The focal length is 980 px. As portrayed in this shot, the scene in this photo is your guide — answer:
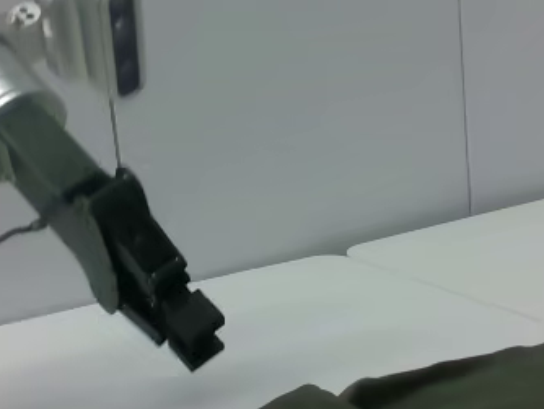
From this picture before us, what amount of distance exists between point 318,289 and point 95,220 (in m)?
0.38

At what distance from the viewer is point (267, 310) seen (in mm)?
830

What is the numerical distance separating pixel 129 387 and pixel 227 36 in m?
0.37

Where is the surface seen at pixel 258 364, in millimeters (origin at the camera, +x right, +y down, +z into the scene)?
(-10, 115, 709)

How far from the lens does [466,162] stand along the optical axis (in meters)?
1.07

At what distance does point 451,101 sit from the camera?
1049 millimetres

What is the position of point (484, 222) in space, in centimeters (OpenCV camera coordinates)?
(22.2, 1.9, 105.3)

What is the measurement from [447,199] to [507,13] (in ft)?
0.67

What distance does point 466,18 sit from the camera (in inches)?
40.85

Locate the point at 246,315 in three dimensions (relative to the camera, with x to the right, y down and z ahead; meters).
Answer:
(-0.021, 0.092, 0.821)

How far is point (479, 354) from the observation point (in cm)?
68.9

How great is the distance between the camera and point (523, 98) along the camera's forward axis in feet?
3.59

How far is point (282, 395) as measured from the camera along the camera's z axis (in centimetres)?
62.7

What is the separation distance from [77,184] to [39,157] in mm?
25

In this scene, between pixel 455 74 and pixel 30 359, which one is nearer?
pixel 30 359

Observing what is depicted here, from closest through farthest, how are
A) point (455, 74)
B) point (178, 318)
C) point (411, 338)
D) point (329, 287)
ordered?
point (178, 318) < point (411, 338) < point (329, 287) < point (455, 74)

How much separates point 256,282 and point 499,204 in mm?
333

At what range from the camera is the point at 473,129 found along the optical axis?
3.510 feet

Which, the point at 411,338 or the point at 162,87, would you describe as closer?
the point at 411,338

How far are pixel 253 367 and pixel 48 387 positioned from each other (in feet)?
0.49

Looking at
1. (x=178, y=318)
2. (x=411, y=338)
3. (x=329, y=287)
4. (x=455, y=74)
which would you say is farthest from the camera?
(x=455, y=74)

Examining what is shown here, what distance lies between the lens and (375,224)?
1.03 meters

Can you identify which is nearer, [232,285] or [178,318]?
[178,318]
